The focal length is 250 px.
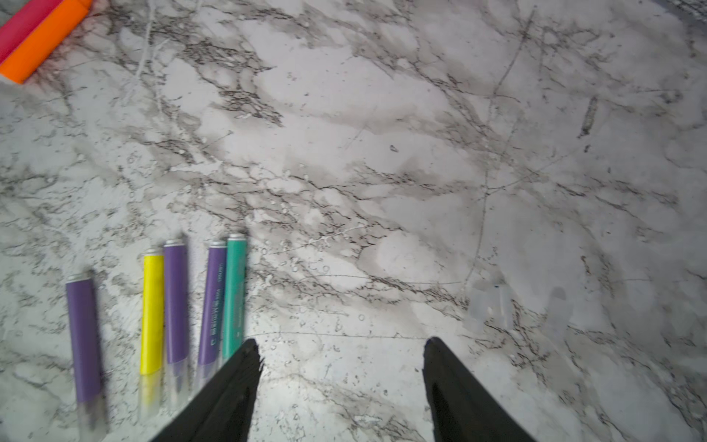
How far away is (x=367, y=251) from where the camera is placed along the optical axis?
23.5 centimetres

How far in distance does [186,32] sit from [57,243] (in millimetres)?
224

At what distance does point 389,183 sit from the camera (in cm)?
24.1

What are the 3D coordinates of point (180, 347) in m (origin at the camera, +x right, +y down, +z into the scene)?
(-0.144, 0.109, 0.217)

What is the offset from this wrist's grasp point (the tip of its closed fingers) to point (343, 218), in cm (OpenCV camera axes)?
(-0.2, -4.7, 14.2)

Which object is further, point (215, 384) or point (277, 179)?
point (277, 179)

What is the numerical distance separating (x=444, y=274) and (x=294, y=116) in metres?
0.203

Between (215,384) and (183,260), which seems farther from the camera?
(183,260)

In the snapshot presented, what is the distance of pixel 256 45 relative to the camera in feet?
0.814

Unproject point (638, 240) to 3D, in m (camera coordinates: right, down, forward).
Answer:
(0.290, 0.024, 0.244)

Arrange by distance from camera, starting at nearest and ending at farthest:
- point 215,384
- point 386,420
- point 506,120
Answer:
point 215,384
point 386,420
point 506,120

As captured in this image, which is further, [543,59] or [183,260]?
[543,59]

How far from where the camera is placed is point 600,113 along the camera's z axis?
253 mm

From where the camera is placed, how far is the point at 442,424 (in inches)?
3.20

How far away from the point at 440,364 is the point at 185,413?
73mm

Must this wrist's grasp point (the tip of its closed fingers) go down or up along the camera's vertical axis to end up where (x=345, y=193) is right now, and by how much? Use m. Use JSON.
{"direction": "up", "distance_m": 0.069}

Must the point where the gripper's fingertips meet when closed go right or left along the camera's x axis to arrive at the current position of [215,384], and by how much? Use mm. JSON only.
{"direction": "left", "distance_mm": 37}

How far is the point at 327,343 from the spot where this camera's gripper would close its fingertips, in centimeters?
14.7

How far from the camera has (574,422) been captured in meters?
0.229

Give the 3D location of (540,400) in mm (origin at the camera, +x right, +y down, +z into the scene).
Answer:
(182, 161, 229)

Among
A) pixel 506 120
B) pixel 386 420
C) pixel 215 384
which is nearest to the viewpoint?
pixel 215 384

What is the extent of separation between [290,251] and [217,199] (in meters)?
0.083

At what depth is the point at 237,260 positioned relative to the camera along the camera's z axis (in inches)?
8.68

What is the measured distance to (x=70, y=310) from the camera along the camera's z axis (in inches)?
8.30

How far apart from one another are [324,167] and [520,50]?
0.234 meters

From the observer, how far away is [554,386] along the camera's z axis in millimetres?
231

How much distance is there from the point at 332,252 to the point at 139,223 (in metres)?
0.183
